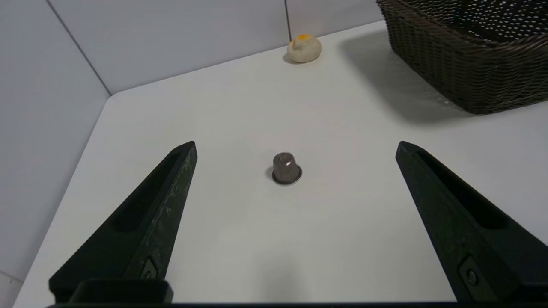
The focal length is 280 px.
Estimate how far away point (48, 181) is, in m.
0.366
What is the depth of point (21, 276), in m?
0.297
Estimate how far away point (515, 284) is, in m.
0.062
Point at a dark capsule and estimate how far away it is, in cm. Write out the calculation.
Position in the image: (286, 168)
Edges: (287, 152), (287, 184)
Size in the image = 184 - 152 = 32 px
True size ≈ 3.8 cm
Distance from the camera = focal length × true size / size in the image = 280 × 3.8 / 32 = 33.2 cm
